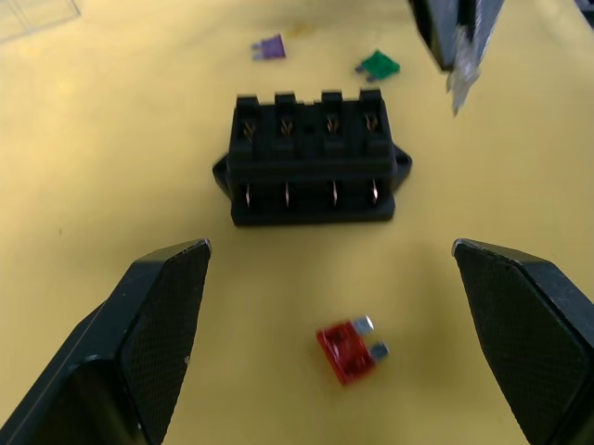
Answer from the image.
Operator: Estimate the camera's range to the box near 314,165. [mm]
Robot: 131 mm
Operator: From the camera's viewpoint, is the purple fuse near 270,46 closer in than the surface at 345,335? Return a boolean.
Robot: false
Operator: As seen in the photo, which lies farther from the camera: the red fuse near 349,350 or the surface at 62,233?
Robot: the surface at 62,233
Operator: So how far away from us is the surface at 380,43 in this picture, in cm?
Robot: 20 cm
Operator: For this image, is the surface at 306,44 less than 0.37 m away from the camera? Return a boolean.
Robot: true
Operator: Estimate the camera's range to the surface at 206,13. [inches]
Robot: 9 in
